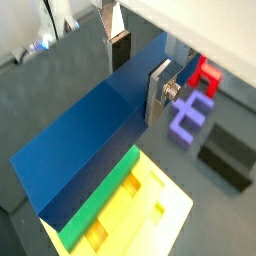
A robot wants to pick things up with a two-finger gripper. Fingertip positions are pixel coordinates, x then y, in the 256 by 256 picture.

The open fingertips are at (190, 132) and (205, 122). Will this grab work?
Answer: Yes

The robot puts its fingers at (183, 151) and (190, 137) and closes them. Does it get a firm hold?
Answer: Yes

